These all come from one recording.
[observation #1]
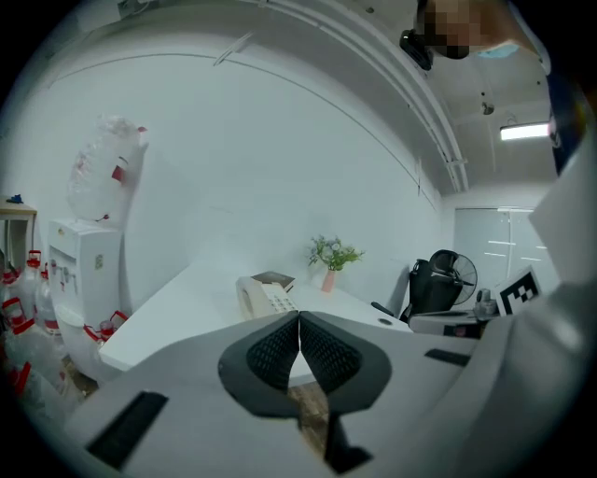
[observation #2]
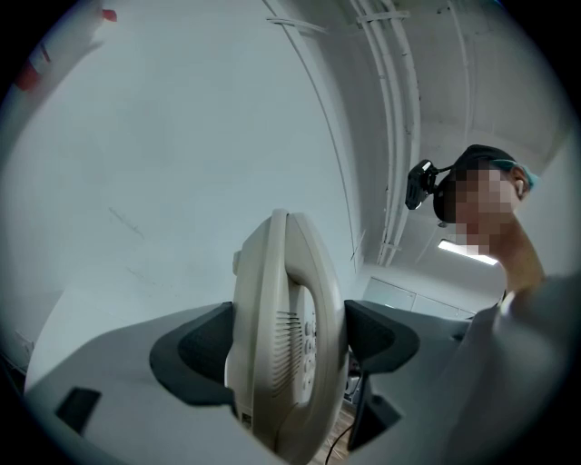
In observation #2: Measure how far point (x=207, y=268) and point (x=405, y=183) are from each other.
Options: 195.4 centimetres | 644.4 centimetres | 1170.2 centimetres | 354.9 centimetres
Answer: 195.4 centimetres
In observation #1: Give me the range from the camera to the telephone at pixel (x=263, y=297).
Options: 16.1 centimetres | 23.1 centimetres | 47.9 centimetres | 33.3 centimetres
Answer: 33.3 centimetres
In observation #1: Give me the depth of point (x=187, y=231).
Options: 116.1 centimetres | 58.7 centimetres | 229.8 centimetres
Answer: 58.7 centimetres
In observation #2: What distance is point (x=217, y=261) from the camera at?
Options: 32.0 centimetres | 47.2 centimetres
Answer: 47.2 centimetres
